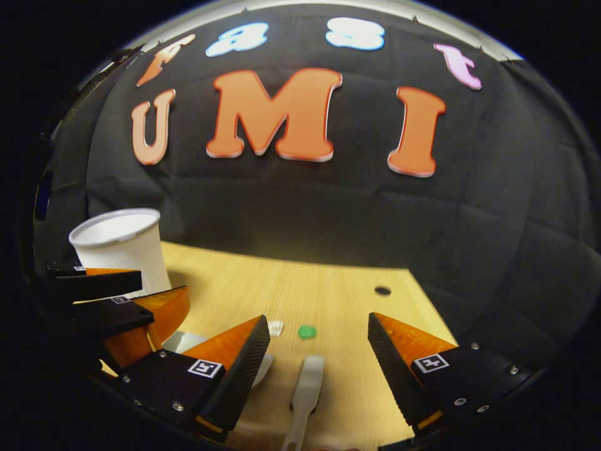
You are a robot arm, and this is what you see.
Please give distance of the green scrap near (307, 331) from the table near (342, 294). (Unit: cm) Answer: 18.8 cm
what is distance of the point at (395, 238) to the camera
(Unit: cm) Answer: 61.2 cm
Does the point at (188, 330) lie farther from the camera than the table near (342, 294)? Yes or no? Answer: no
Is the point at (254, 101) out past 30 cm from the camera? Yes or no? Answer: yes
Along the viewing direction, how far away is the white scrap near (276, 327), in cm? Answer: 38.1 cm
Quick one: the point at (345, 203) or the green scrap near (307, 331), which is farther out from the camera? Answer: the point at (345, 203)
